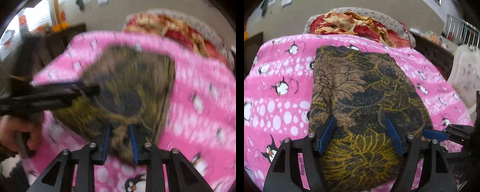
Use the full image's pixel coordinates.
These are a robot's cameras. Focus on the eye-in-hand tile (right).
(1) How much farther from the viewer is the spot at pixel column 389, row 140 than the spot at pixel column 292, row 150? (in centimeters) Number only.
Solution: 3.6
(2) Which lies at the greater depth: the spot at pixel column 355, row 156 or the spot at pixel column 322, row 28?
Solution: spot at pixel column 322, row 28
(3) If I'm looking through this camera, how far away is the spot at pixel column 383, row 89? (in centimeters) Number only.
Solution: 15.2
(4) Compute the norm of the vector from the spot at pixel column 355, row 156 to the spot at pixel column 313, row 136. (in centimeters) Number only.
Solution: 4.4
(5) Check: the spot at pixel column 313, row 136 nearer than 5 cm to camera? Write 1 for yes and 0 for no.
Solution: 0
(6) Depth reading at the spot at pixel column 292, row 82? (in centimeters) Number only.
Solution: 15.6
